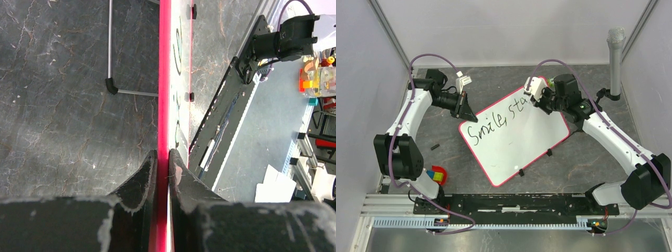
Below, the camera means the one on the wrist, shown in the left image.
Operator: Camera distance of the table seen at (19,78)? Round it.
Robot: about 26cm
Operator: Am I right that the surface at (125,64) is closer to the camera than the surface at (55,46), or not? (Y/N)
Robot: N
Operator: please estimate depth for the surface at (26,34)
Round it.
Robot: about 26cm
